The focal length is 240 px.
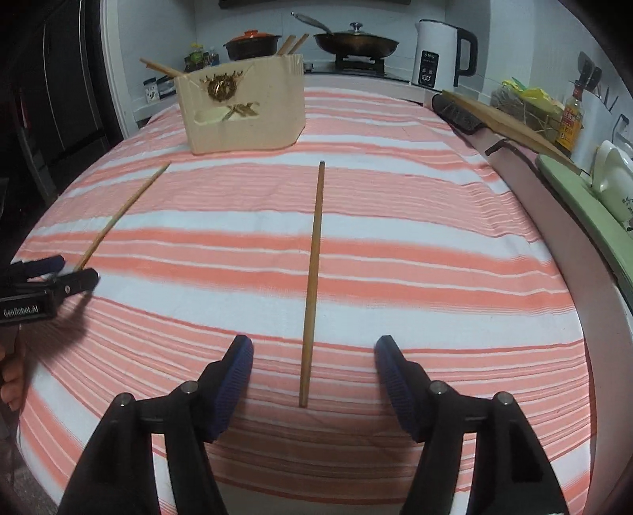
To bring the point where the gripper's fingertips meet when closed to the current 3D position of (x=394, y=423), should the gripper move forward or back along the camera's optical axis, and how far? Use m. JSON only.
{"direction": "back", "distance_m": 0.035}

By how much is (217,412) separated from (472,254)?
0.19m

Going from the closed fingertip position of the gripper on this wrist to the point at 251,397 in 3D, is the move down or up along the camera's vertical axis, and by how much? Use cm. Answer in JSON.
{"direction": "down", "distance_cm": 2.4}

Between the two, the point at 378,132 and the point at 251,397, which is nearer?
the point at 251,397

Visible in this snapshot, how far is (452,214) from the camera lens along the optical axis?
0.614 ft

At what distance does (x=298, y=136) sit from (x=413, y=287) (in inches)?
10.24

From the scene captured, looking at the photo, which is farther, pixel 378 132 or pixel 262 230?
pixel 378 132

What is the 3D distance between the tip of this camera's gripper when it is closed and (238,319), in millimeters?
44

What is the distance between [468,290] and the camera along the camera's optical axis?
0.14m

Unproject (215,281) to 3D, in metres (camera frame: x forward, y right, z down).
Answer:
(0.150, -0.063, 0.005)

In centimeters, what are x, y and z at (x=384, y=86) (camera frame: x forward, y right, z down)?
(50.5, 20.1, -52.1)

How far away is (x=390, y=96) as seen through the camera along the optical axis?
52.5cm

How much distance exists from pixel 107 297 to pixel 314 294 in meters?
0.16

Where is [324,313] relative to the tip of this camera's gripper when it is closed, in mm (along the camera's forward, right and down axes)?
(5, 6, -14)

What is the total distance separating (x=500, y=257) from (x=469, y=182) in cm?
11.7

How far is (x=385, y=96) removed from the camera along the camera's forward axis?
0.52m

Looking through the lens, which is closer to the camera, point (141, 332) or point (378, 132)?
point (141, 332)

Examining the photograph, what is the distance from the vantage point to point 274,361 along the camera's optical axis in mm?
118

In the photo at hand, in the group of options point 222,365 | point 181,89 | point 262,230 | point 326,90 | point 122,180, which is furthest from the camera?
point 326,90

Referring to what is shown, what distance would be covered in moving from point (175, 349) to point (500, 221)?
0.935 feet

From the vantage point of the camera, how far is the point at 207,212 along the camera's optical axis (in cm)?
19.7

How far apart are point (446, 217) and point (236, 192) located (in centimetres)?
19.3

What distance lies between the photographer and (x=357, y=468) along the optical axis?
0.08 meters

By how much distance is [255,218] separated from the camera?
18.8cm

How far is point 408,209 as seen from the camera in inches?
7.53

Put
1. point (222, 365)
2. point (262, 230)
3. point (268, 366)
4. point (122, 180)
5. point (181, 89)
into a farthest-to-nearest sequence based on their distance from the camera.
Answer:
point (122, 180), point (181, 89), point (262, 230), point (268, 366), point (222, 365)

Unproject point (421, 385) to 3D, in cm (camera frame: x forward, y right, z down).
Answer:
(7.5, 3.9, 4.0)
